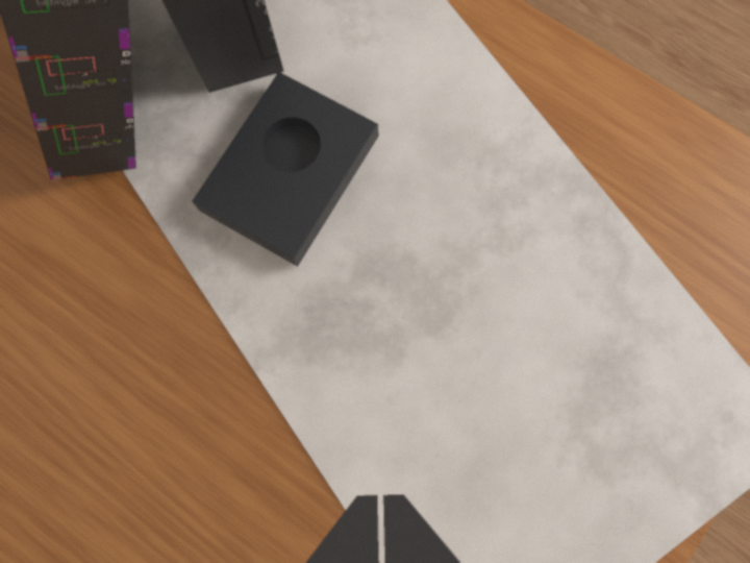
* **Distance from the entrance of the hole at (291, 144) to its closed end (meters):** 0.01
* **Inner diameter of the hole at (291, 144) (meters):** 0.03
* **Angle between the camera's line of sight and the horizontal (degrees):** 77
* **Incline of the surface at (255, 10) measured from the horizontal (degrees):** 90
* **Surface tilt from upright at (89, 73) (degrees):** 0
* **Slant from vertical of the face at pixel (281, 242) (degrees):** 90
